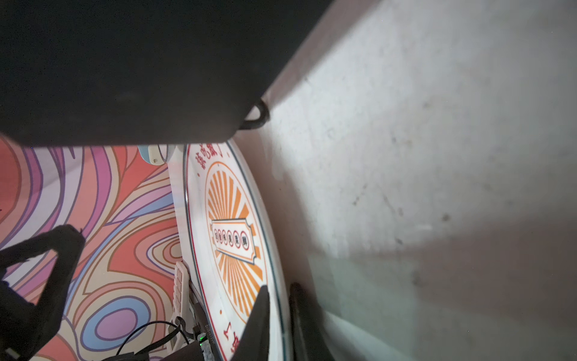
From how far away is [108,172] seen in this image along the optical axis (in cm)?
47.3

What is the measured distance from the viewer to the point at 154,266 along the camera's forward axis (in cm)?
50.1

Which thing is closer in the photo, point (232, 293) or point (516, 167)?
point (516, 167)

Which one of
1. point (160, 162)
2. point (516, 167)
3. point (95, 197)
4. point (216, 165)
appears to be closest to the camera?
point (516, 167)

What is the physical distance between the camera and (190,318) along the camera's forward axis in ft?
1.273

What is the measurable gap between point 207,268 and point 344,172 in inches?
7.61

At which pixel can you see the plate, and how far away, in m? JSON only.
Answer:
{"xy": [230, 219], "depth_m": 0.142}

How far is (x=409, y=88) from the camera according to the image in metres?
0.046

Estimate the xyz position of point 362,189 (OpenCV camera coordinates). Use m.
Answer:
(0.026, 0.002, 0.060)

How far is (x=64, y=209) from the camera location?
42.9 cm

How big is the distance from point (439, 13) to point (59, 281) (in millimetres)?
207

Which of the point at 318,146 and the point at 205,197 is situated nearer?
the point at 318,146

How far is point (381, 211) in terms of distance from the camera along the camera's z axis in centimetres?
5.7

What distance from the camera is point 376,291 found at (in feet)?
0.203

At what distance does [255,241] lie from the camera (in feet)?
0.375

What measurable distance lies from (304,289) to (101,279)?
0.562 meters

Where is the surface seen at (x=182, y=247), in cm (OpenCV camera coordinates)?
(-20.1, 13.6, 43.5)

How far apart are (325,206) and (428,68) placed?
4.7 cm
